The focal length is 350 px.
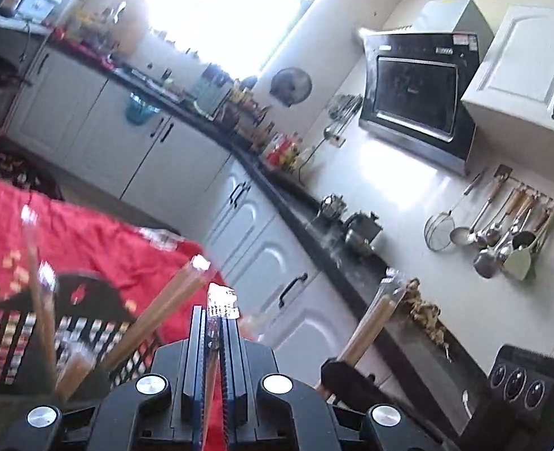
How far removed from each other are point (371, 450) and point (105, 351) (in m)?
0.295

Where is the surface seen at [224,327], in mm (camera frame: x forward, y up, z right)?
(104, -32, -16)

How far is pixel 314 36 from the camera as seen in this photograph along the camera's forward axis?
238.9 centimetres

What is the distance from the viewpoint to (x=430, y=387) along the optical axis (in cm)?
53.8

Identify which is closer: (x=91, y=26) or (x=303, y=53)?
(x=91, y=26)

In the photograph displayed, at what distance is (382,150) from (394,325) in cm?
119.8

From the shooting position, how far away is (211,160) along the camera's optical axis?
77.42 inches

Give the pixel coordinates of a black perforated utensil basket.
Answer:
(72, 333)

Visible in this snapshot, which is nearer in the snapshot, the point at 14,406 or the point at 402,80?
the point at 14,406

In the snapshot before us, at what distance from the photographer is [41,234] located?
43.3cm

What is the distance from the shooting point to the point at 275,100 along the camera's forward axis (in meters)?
2.460

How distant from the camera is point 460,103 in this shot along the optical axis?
127.0cm

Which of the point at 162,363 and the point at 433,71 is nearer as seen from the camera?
the point at 162,363

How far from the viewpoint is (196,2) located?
2.086m

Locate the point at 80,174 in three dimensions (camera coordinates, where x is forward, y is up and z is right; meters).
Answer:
(1.760, 0.309, -1.115)

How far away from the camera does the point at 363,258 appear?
135.4 centimetres

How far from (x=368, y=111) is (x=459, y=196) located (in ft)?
2.750

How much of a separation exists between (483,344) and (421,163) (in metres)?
0.919
